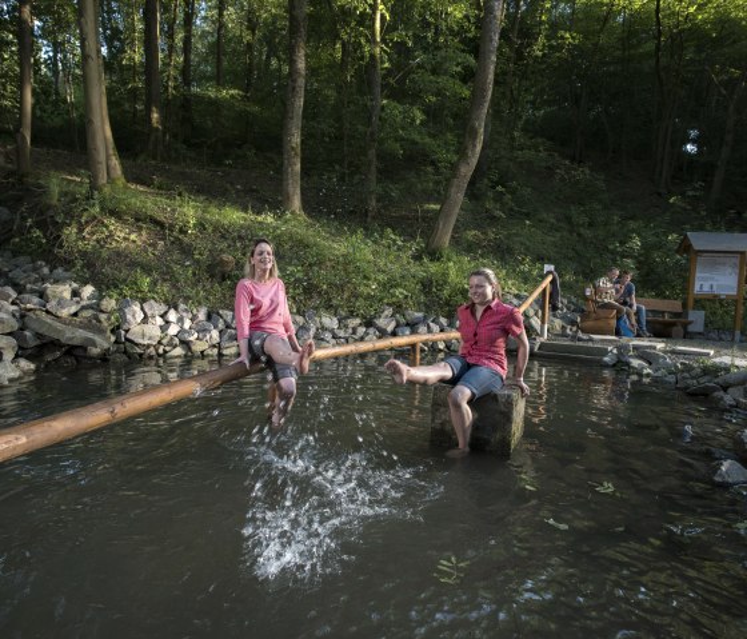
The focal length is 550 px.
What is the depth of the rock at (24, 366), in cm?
880.5
